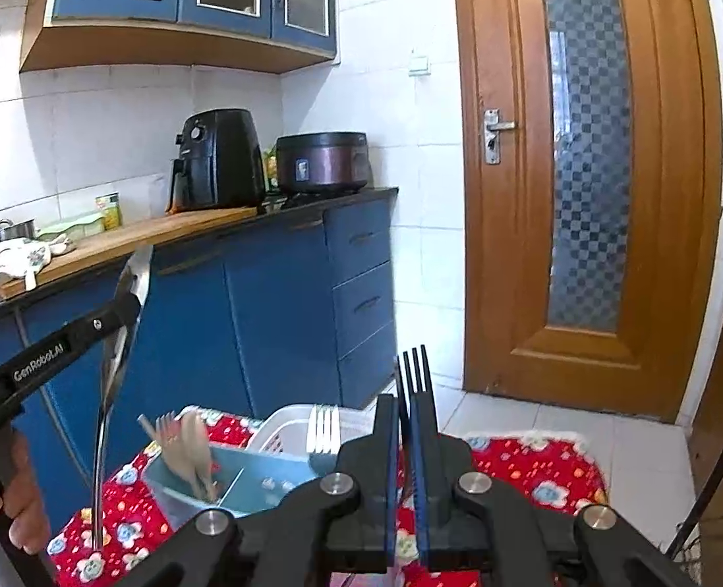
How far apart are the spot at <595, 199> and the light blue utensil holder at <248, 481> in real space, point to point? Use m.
around 1.223 metres
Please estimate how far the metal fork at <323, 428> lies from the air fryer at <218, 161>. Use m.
around 0.908 metres
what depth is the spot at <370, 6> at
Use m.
around 1.254 metres
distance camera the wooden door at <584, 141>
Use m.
around 1.047 metres
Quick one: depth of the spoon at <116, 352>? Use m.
around 0.220 metres
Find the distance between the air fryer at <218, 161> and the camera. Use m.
around 0.992 metres
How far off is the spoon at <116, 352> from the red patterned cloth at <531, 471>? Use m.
around 0.417 metres
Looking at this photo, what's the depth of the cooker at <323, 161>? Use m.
around 1.225 metres
